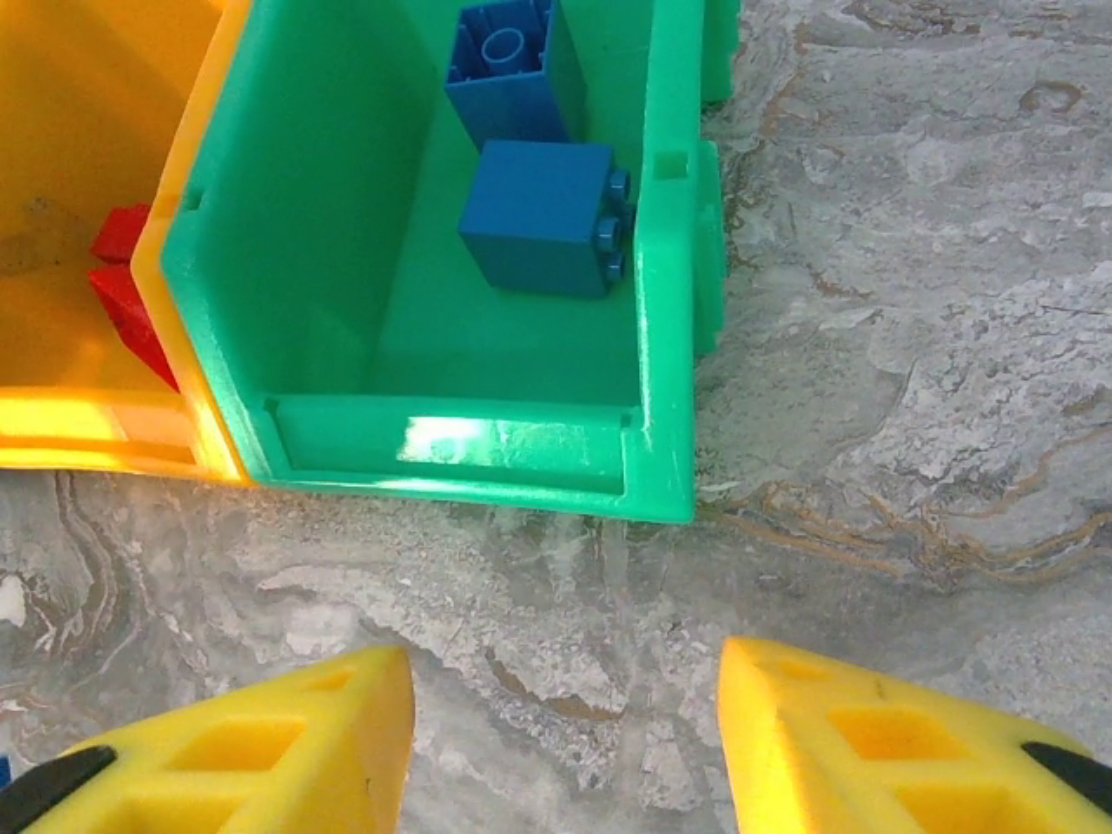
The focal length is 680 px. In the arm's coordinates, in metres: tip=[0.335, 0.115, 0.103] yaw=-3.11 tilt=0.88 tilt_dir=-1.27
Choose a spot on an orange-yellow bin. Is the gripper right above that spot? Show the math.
Orange-yellow bin: at (98, 73)
Going straight down, the gripper lands at: (670, 686)
Gap right in the image: about -0.188 m
Gap up in the image: about 0.216 m
Image right, in the arm's axes = (cos(yaw), sin(yaw)) = (cos(-3.11), sin(-3.11)) = (-1.000, -0.032)
Image up, in the arm's axes = (-sin(yaw), cos(yaw)) = (0.032, -1.000)
Move = gap right * image right + gap up * image up = -0.188 * (-1.000, -0.032) + 0.216 * (0.032, -1.000) = (0.195, -0.210) m
Target = tip + move = (0.335, 0.115) + (0.195, -0.210) = (0.530, -0.095) m
Distance to move = sqrt(0.195^2 + (-0.210)^2) = 0.287 m
Lined up (within 0.02 m)? 0.287 >= 0.02, so no
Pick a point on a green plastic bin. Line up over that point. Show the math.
Green plastic bin: at (369, 365)
Going straight down, the gripper lands at: (670, 686)
Gap right in the image: about -0.088 m
Gap up in the image: about 0.098 m
Image right, in the arm's axes = (cos(yaw), sin(yaw)) = (cos(-3.11), sin(-3.11)) = (-1.000, -0.032)
Image up, in the arm's axes = (-sin(yaw), cos(yaw)) = (0.032, -1.000)
Move = gap right * image right + gap up * image up = -0.088 * (-1.000, -0.032) + 0.098 * (0.032, -1.000) = (0.091, -0.095) m
Target = tip + move = (0.335, 0.115) + (0.091, -0.095) = (0.426, 0.020) m
Distance to move = sqrt(0.091^2 + (-0.095)^2) = 0.132 m
Lined up to begin with (within 0.02 m)? 0.132 >= 0.02, so no
